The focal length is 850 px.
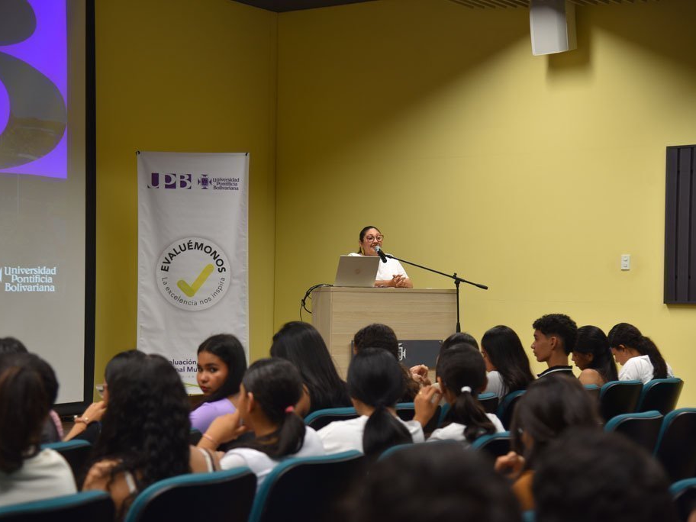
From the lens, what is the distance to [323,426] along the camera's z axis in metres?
3.14

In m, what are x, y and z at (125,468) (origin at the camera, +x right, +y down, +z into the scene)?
(-0.53, 0.49, 1.99)

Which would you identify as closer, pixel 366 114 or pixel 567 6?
pixel 567 6

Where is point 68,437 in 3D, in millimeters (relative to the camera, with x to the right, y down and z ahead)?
(-999, 631, 3012)

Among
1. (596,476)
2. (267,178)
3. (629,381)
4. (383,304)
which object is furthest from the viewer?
(267,178)

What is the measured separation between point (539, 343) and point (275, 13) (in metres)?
5.20

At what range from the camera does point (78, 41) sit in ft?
21.6

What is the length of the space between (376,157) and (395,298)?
2389 millimetres

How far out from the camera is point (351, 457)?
7.18ft

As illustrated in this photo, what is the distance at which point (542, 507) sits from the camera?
1.03m

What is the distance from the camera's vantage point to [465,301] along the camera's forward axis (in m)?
7.56

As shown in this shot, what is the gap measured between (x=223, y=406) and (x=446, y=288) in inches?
152

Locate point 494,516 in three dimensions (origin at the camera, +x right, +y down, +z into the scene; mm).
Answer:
(144, 252, 840)

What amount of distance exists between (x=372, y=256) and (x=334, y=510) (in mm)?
3919

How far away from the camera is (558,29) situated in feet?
22.5

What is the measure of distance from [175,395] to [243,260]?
477 centimetres

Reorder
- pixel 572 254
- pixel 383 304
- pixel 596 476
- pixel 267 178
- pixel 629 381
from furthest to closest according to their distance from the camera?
1. pixel 267 178
2. pixel 572 254
3. pixel 383 304
4. pixel 629 381
5. pixel 596 476

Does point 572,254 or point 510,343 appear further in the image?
point 572,254

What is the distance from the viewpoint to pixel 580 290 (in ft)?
23.2

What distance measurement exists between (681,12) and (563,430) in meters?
5.70

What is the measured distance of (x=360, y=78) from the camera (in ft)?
26.9

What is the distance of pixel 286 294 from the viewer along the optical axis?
27.9 feet

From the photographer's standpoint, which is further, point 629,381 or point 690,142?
point 690,142
